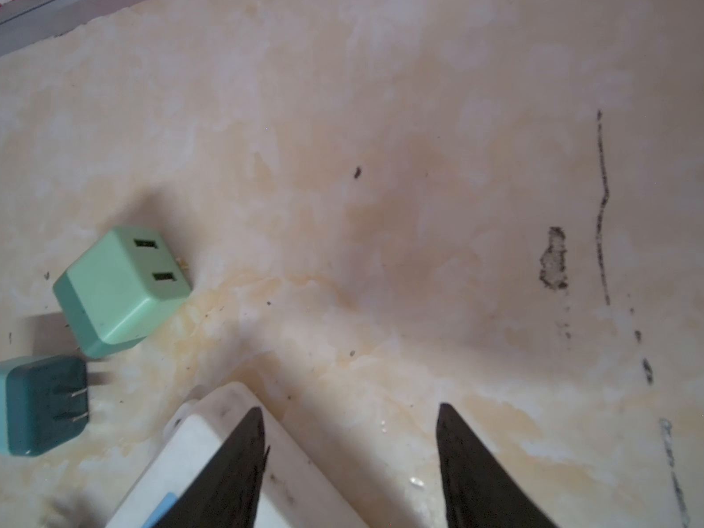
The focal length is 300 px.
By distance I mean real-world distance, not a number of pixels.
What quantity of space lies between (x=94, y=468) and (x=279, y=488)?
5.15 inches

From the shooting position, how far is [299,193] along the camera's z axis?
13.5 cm

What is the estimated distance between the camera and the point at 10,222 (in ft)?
0.59

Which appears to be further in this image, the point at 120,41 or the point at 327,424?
the point at 120,41

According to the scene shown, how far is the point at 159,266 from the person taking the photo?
0.449 ft

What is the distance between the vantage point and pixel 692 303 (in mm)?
103

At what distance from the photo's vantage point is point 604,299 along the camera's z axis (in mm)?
109

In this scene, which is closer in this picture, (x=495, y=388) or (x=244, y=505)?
(x=244, y=505)

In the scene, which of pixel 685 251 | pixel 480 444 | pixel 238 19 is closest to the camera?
pixel 480 444

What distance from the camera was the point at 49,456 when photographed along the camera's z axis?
0.17 metres

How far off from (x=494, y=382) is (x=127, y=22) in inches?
9.73

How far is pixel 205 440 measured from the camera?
0.11m

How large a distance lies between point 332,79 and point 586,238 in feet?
0.39

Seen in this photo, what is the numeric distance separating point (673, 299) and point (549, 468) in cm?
7.1

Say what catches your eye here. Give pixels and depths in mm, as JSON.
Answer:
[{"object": "green adapter plug", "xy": [121, 289], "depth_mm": 126}, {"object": "bench", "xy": [377, 182], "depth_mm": 127}, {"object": "power strip", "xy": [193, 448], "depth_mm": 116}]

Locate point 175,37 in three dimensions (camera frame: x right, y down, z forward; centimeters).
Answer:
(-9.1, -11.0, 15.0)

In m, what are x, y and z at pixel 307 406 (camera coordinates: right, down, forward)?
(-0.020, 0.060, 0.136)

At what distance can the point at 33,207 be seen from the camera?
0.571 ft
